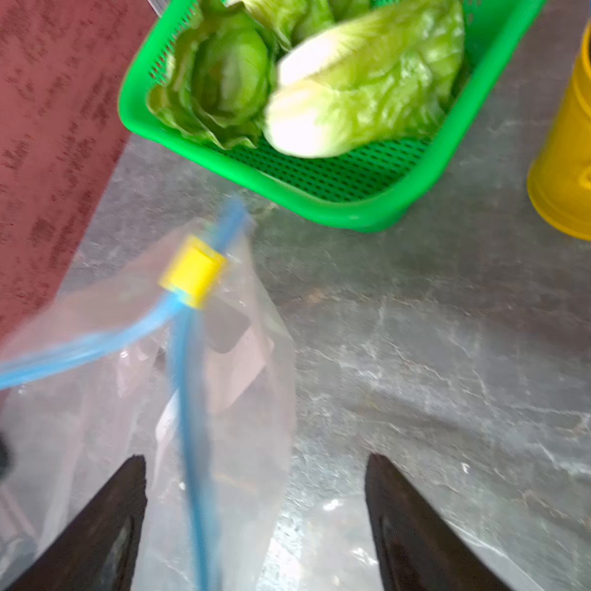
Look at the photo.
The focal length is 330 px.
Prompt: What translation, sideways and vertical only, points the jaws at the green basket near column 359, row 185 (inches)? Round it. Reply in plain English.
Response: To line the gripper up with the green basket near column 359, row 185, it should move 4 in right and 1 in up.

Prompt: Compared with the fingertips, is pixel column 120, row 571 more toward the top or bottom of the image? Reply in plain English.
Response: Pixel column 120, row 571 is closer to the bottom edge than the fingertips.

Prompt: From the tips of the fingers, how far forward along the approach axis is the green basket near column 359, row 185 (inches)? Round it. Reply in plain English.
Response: Moving straight along its axis, the tool tip reaches the level of the green basket near column 359, row 185 after 10 in.

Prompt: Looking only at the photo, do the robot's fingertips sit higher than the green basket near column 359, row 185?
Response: No.

